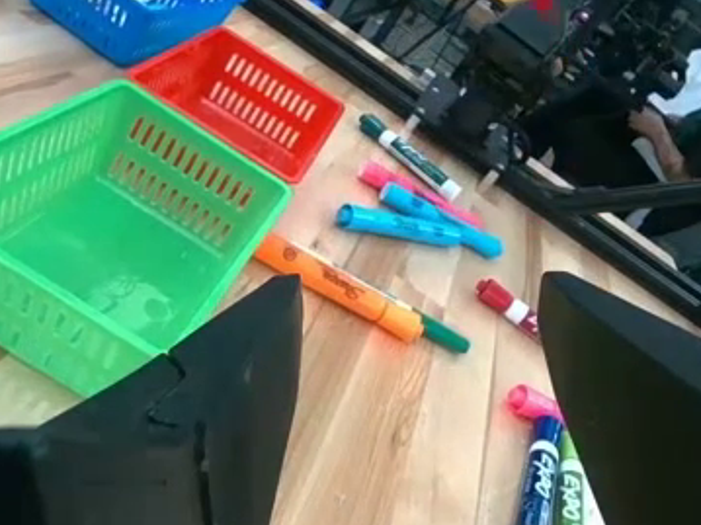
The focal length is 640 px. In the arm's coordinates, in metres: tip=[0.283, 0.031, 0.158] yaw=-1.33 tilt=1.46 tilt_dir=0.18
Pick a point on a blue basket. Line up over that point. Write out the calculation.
Blue basket: at (137, 40)
Going straight down, the gripper lands: below the image
Offset right in the image: about -0.133 m
Offset up in the image: about 0.358 m
Image right, in the arm's axes = (cos(yaw), sin(yaw)) = (cos(-1.33), sin(-1.33)) = (0.238, -0.971)
Image up, in the arm's axes = (-sin(yaw), cos(yaw)) = (0.971, 0.238)
Move = offset right * image right + offset up * image up = -0.133 * (0.238, -0.971) + 0.358 * (0.971, 0.238) = (0.316, 0.214) m
Target = tip + move = (0.283, 0.031) + (0.316, 0.214) = (0.599, 0.245) m
Length of the move = sqrt(0.316^2 + 0.214^2) = 0.382 m
Lined up before moving (within 0.02 m)? 0.382 >= 0.02, so no
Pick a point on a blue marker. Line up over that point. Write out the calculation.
Blue marker: at (362, 219)
Going straight down, the gripper lands: below the image
Offset right in the image: about 0.063 m
Offset up in the image: about 0.313 m
Image right, in the arm's axes = (cos(yaw), sin(yaw)) = (cos(-1.33), sin(-1.33)) = (0.238, -0.971)
Image up, in the arm's axes = (-sin(yaw), cos(yaw)) = (0.971, 0.238)
Move = offset right * image right + offset up * image up = 0.063 * (0.238, -0.971) + 0.313 * (0.971, 0.238) = (0.319, 0.013) m
Target = tip + move = (0.283, 0.031) + (0.319, 0.013) = (0.602, 0.044) m
Length of the move = sqrt(0.319^2 + 0.013^2) = 0.319 m
Lined up before moving (within 0.02 m)? 0.319 >= 0.02, so no
